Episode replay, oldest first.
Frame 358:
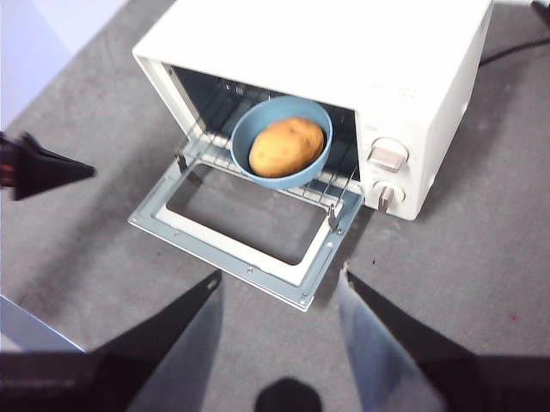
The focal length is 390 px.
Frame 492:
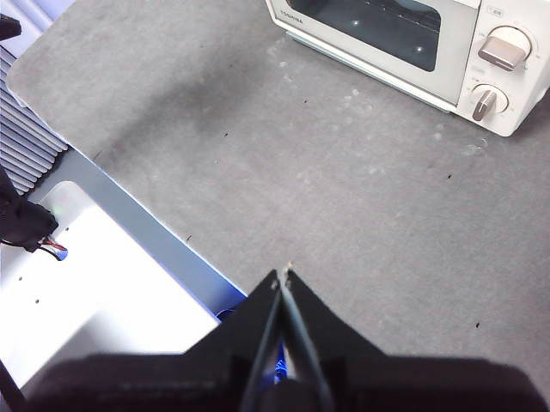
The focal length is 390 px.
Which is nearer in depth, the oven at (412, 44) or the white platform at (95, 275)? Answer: the oven
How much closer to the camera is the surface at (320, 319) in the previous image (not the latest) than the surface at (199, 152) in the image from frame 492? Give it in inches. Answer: 3.6 inches
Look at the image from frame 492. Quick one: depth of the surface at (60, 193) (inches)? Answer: 23.1 inches
